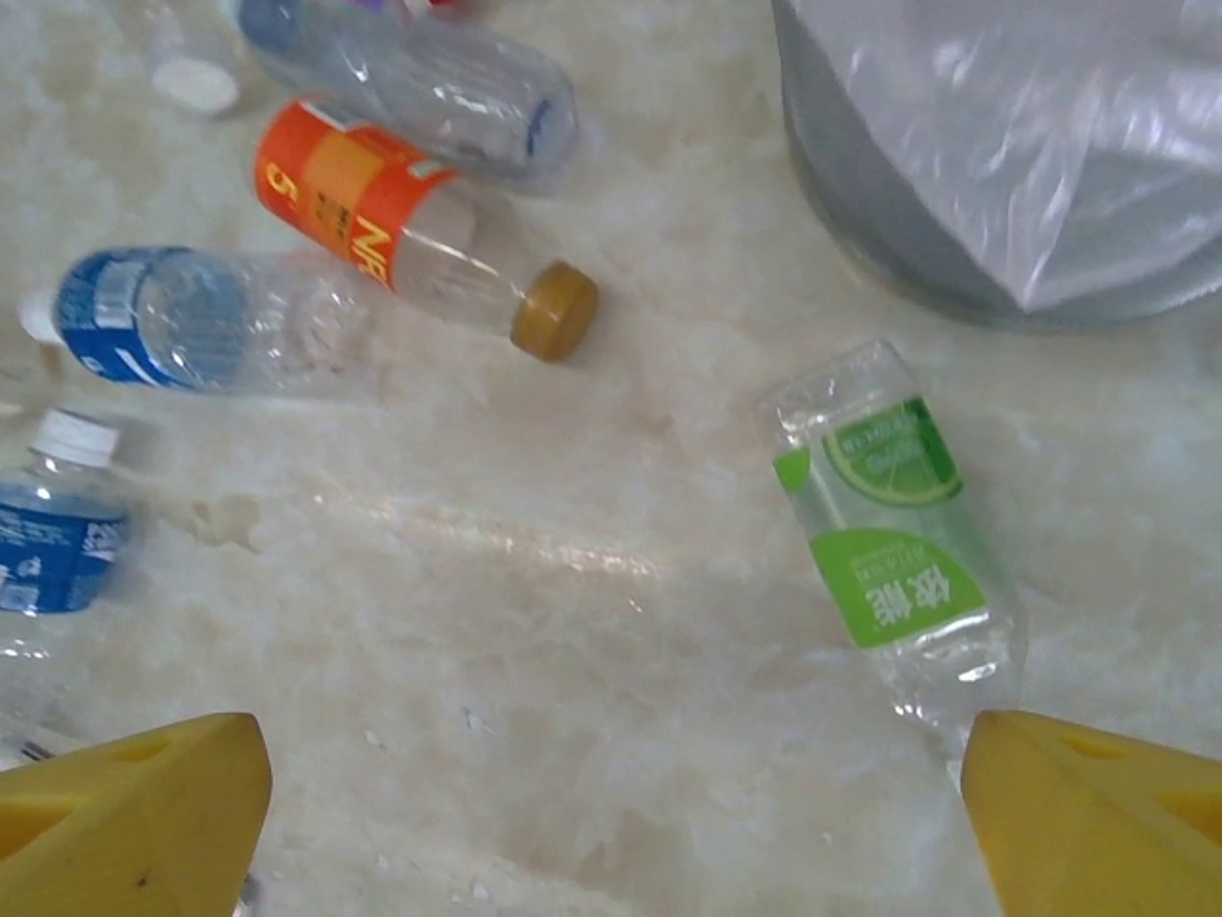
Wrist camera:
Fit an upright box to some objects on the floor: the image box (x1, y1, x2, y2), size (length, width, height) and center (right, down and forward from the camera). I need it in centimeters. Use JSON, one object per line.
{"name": "clear plastic bottle", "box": [254, 99, 600, 361], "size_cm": [14.7, 5.4, 6.4], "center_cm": [-7.3, -9.2, 32.2]}

